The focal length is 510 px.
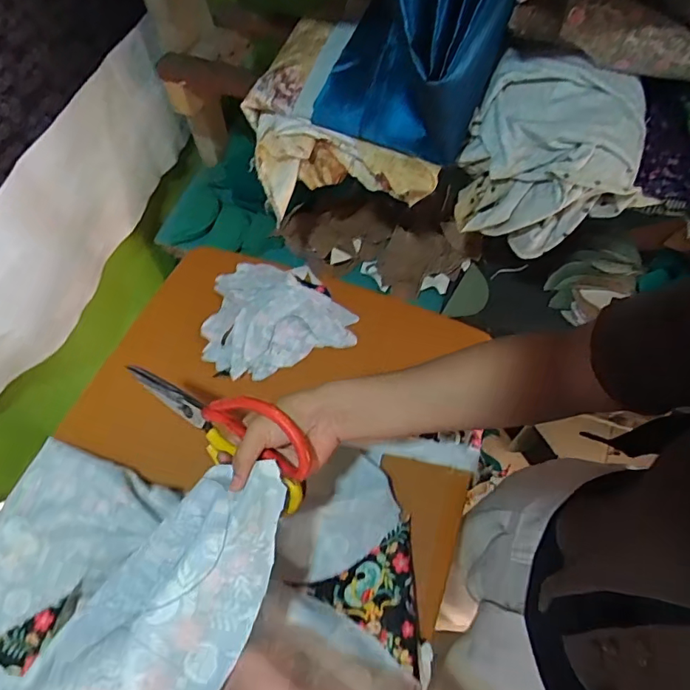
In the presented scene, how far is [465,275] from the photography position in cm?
80.6

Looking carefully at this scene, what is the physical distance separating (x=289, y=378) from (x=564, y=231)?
14.92 inches

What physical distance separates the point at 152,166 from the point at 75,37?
26.6 cm

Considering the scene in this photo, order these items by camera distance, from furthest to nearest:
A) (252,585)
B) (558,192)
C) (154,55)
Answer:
1. (154,55)
2. (558,192)
3. (252,585)

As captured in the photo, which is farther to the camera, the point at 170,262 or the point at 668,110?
the point at 170,262

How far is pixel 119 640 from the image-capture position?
15.06 inches

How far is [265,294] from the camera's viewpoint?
2.274ft

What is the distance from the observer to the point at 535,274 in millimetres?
798

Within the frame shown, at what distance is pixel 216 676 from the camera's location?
367 mm

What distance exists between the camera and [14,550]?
1.806ft

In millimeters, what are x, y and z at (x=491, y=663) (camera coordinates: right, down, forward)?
(137, 297, 476)

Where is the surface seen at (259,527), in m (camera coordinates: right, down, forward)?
(-0.067, 0.144, 0.403)

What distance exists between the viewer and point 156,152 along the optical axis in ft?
2.942

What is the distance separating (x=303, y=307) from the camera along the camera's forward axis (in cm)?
68.5

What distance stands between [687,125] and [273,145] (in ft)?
1.504

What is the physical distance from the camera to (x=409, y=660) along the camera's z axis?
1.536ft

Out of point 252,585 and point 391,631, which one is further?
point 391,631

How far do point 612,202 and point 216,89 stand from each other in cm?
54.4

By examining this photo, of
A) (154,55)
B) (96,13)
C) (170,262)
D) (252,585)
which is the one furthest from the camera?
(170,262)

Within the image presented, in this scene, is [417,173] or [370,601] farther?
[417,173]

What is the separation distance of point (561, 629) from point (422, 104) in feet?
1.676

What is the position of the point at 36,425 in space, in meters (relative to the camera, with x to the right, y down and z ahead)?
(-0.502, 0.132, 0.829)

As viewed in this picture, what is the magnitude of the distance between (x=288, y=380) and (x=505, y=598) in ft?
1.140
